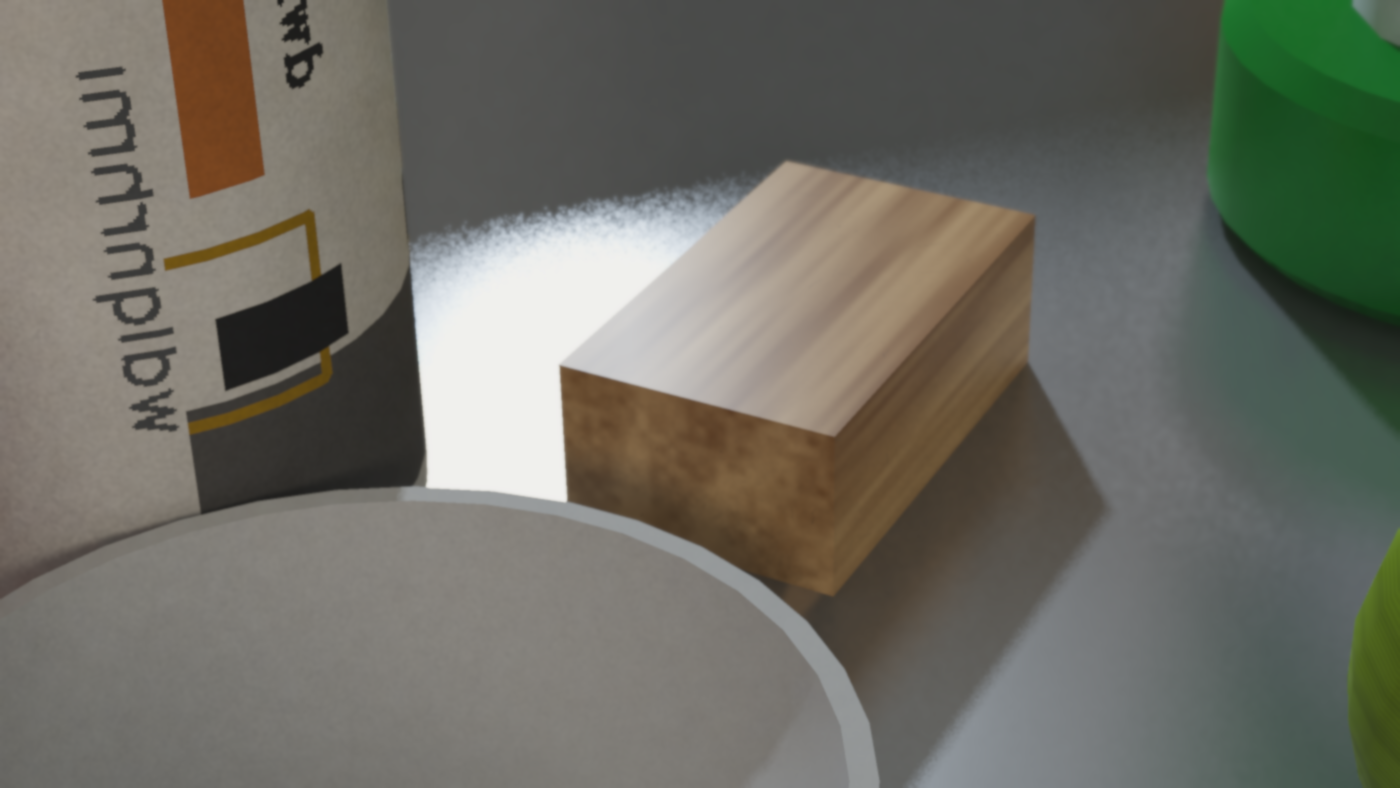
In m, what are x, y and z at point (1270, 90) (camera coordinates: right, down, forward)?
(0.084, -0.045, 0.379)

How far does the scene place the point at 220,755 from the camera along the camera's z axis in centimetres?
29.1

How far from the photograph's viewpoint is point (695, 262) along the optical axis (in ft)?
1.15

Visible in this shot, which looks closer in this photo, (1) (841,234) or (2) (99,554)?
(2) (99,554)

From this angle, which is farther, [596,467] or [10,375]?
[596,467]

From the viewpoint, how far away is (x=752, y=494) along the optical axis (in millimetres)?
323

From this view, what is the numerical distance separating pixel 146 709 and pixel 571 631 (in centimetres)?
4.9

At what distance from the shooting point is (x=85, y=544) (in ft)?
0.99

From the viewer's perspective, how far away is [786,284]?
0.34 metres

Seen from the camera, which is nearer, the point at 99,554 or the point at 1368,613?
the point at 1368,613

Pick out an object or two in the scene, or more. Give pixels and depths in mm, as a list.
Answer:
- block (800,371): 325 mm

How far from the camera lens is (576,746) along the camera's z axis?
0.954ft

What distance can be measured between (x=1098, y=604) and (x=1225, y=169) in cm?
10.3

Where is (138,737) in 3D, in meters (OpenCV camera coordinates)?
(-0.063, 0.039, 0.289)

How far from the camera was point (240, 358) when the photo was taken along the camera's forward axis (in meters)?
0.30

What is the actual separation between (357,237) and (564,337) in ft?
0.26

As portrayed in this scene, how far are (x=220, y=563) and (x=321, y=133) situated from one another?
51mm

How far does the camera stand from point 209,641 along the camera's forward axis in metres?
0.30
